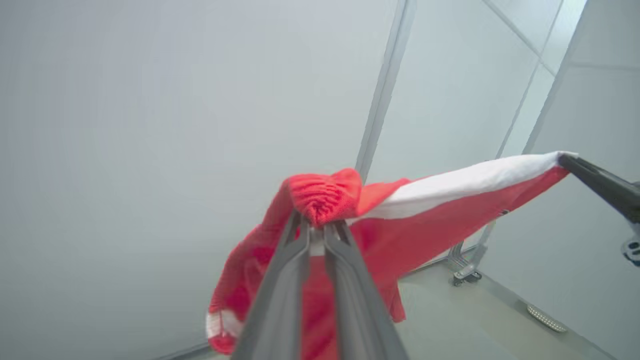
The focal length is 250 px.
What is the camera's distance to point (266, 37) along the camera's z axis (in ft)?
1.191

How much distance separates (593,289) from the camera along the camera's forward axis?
793mm

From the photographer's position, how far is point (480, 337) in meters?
0.589

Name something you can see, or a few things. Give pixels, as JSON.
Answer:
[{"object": "red garment", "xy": [430, 230]}, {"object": "white band", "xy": [465, 183]}]

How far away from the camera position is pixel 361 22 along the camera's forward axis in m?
0.456

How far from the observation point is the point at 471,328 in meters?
0.608

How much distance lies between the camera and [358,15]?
0.451 metres

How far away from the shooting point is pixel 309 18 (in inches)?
15.62

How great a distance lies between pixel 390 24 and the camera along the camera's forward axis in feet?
1.625
